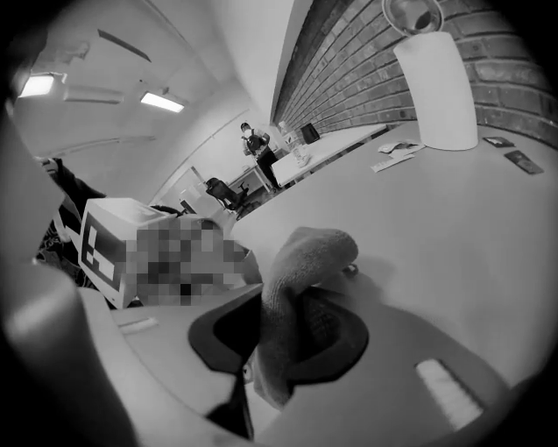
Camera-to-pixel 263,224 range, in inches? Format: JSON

{"result_in": 12.5}

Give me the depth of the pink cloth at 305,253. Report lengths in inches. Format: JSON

{"result_in": 3.5}

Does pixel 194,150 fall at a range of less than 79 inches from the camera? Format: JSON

{"result": false}

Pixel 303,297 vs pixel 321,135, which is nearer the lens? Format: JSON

{"result": "pixel 303,297"}

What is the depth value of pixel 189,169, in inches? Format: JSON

{"result_in": 127.6}

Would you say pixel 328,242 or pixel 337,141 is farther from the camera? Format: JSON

{"result": "pixel 337,141"}

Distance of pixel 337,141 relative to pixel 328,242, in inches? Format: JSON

{"result_in": 29.2}

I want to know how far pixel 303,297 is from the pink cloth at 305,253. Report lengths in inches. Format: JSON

{"result_in": 1.2}

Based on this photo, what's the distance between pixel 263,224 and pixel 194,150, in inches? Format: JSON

{"result_in": 161.4}

